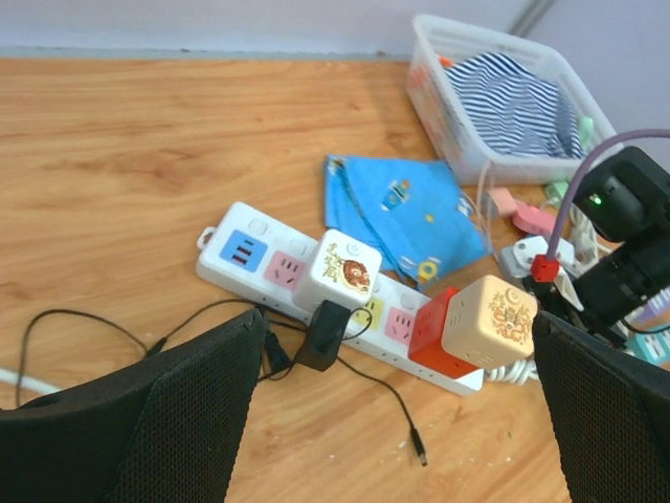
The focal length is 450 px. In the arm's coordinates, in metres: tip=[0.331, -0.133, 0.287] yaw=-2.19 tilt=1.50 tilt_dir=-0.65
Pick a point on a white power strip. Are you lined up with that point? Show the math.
White power strip: pixel (253, 259)
Where the gripper would land if lowered straight down: (241, 461)
Offset right in the picture ≈ -0.029 m (measured in the arm's xy plane; from this camera angle, the point appears right of the landing spot)
Offset up in the picture ≈ 0.162 m
Picture right, in the arm's axes = (cos(yaw), sin(yaw)) = (cos(-2.19), sin(-2.19)) = (-0.580, -0.814)
Picture up, in the arm's axes = (-sin(yaw), cos(yaw)) = (0.814, -0.580)
Move = offset right · picture right + offset up · picture up = -0.029 · (-0.580, -0.814) + 0.162 · (0.814, -0.580) = (0.149, -0.070) m
Target = tip + move = (0.331, -0.133) + (0.149, -0.070) = (0.480, -0.203) m
Distance to move = √(0.149² + (-0.070)²) = 0.165 m
Lined up (within 0.02 m)? 0.165 ≥ 0.02, so no
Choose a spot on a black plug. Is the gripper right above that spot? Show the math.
Black plug: pixel (318, 350)
Where the gripper would land if lowered straight down: (241, 461)
Offset right in the picture ≈ 0.035 m
Offset up in the picture ≈ 0.079 m
Picture right, in the arm's axes = (cos(yaw), sin(yaw)) = (cos(-2.19), sin(-2.19)) = (-0.580, -0.814)
Picture up, in the arm's axes = (-sin(yaw), cos(yaw)) = (0.814, -0.580)
Move = offset right · picture right + offset up · picture up = 0.035 · (-0.580, -0.814) + 0.079 · (0.814, -0.580) = (0.044, -0.074) m
Target = tip + move = (0.331, -0.133) + (0.044, -0.074) = (0.375, -0.207) m
Distance to move = √(0.044² + (-0.074)²) = 0.086 m
Lined up (within 0.02 m)? 0.086 ≥ 0.02, so no
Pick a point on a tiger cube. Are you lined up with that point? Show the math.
Tiger cube: pixel (340, 272)
Where the gripper would land if lowered straight down: (241, 461)
Offset right in the picture ≈ 0.036 m
Offset up in the picture ≈ 0.135 m
Picture right, in the arm's axes = (cos(yaw), sin(yaw)) = (cos(-2.19), sin(-2.19)) = (-0.580, -0.814)
Picture up, in the arm's axes = (-sin(yaw), cos(yaw)) = (0.814, -0.580)
Move = offset right · picture right + offset up · picture up = 0.036 · (-0.580, -0.814) + 0.135 · (0.814, -0.580) = (0.089, -0.108) m
Target = tip + move = (0.331, -0.133) + (0.089, -0.108) = (0.420, -0.241) m
Distance to move = √(0.089² + (-0.108)²) = 0.140 m
Lined up (within 0.02 m)? 0.140 ≥ 0.02, so no
